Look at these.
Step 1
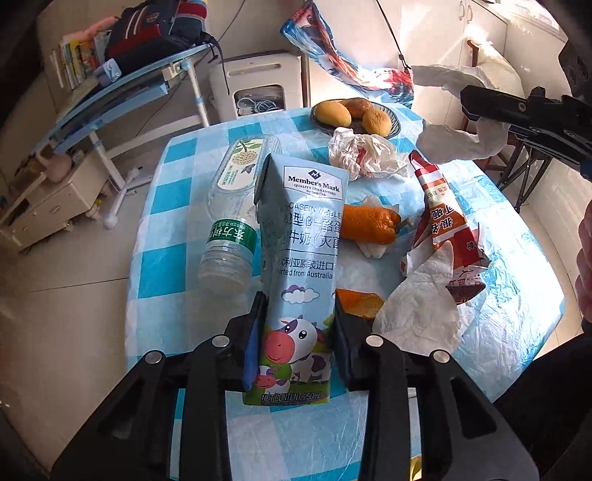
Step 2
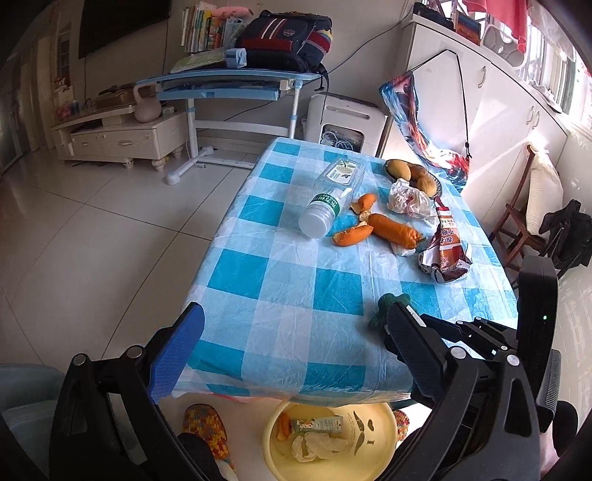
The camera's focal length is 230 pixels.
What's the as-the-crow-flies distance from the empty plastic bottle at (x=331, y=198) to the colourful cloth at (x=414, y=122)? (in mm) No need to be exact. 818
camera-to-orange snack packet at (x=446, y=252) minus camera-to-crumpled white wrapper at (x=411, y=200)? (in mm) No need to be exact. -87
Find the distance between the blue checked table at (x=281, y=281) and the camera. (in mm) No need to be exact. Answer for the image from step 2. 238
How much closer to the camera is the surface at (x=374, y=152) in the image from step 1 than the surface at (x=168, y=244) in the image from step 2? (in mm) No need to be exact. 555
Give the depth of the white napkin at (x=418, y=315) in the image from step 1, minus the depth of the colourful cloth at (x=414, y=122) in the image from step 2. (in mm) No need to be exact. -656
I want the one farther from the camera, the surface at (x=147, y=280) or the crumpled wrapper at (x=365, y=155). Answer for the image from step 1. crumpled wrapper at (x=365, y=155)
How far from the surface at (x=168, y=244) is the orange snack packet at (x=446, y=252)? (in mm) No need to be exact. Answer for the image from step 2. 874
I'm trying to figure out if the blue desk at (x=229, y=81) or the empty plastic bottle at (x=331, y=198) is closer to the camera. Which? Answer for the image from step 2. empty plastic bottle
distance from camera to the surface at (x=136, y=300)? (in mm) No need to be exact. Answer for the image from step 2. 603
